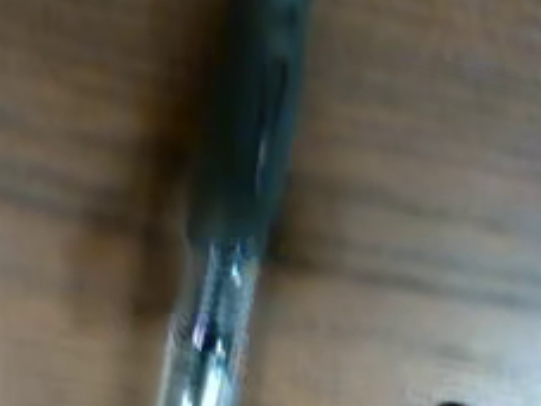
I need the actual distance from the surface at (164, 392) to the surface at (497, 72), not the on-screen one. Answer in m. 0.067
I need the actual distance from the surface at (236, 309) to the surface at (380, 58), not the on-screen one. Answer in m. 0.041
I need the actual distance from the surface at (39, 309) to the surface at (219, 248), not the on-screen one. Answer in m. 0.029
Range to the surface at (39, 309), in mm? 112
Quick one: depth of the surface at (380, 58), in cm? 10.5
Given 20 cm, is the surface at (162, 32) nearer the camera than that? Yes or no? Yes
